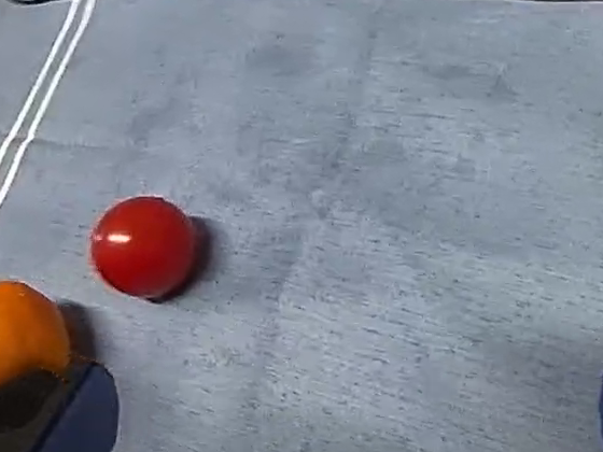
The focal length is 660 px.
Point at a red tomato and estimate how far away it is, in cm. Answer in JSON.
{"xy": [141, 242], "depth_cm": 18.5}
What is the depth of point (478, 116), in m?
0.193
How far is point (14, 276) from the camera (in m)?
0.228
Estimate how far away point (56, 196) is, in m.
0.241
